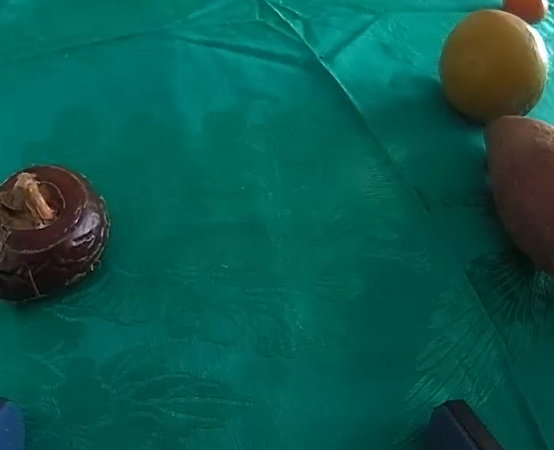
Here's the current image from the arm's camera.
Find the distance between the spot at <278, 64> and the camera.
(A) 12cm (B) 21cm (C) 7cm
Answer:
B
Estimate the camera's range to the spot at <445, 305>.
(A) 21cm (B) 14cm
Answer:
B
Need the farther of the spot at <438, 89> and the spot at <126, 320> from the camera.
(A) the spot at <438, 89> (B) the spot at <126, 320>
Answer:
A
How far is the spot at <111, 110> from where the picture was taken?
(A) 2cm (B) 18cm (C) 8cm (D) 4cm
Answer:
B
